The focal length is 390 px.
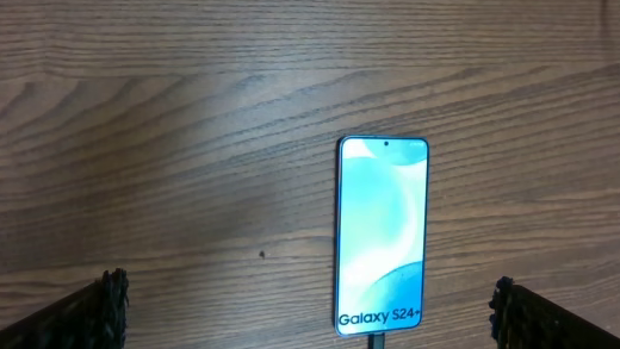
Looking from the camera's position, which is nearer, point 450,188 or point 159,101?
point 159,101

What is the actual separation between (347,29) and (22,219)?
26.1cm

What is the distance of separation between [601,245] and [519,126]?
155 millimetres

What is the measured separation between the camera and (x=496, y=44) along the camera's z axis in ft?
1.07

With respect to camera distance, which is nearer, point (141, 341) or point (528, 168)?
point (141, 341)

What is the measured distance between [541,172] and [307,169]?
22.1cm

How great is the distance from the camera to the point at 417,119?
31.4 centimetres

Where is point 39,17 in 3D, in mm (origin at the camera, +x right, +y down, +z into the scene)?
(-172, -100, 243)

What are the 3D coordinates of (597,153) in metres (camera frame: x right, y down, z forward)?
(0.275, -0.020, 0.363)

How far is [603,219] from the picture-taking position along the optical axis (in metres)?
0.37

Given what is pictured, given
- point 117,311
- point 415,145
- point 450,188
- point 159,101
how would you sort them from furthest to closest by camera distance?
point 450,188 → point 415,145 → point 159,101 → point 117,311

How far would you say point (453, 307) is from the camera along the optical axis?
341mm

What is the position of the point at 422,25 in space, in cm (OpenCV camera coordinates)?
(9.1, -12.0, 30.7)

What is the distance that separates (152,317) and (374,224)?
17.7 centimetres

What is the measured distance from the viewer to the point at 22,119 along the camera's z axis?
246 millimetres

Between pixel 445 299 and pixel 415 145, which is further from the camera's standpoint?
pixel 445 299

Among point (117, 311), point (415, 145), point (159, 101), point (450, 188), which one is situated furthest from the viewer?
point (450, 188)

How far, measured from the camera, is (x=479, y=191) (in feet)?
1.10

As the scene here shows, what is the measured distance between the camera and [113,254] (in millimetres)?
268

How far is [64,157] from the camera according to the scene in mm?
254

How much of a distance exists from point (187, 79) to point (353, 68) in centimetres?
12.3

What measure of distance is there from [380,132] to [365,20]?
0.09 meters

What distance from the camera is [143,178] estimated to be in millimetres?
268
